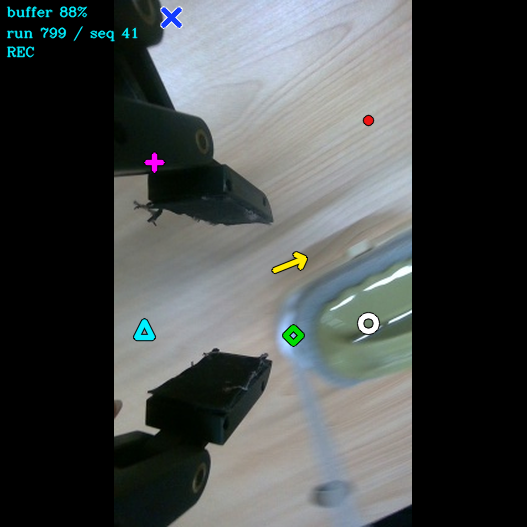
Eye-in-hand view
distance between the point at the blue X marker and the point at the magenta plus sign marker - 147 mm
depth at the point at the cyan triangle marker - 208 mm
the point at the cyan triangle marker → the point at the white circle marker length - 163 mm
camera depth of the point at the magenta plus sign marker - 52 mm
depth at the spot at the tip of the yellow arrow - 201 mm
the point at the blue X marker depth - 144 mm
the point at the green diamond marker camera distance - 193 mm
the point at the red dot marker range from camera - 172 mm
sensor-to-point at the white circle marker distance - 165 mm
